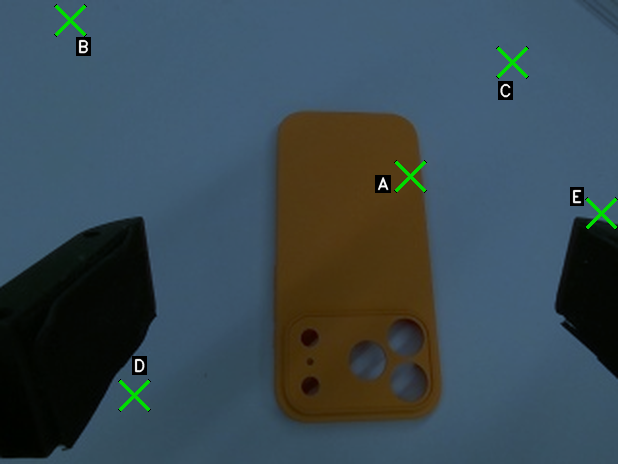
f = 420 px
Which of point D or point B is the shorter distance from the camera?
Point D is closer to the camera.
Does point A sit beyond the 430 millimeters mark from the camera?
no
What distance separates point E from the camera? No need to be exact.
Point E sits about 226 millimeters away.
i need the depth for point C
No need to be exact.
Around 253 millimeters.
